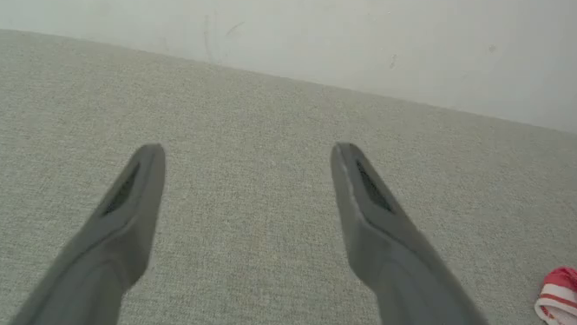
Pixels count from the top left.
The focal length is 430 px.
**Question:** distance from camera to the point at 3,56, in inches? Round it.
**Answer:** 15

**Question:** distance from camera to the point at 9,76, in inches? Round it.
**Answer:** 14

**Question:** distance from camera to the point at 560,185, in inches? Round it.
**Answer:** 15

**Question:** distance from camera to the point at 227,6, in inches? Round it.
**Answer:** 22

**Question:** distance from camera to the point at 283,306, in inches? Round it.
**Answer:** 9

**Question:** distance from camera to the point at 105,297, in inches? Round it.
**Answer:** 3

